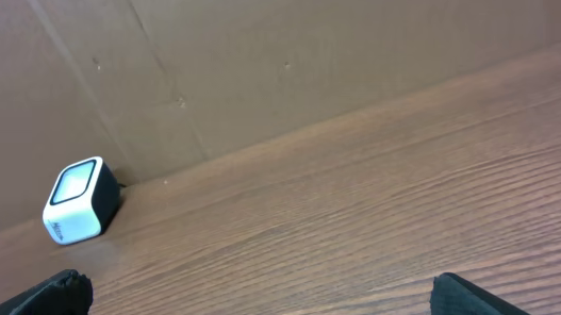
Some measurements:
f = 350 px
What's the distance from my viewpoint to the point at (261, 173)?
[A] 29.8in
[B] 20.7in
B
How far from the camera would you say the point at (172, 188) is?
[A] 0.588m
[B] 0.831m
A
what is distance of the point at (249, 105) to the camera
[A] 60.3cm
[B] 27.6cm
A
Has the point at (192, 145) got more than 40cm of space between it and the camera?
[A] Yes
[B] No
A
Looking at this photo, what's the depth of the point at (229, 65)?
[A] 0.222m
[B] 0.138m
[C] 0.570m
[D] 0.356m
C
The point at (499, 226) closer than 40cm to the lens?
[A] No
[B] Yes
B
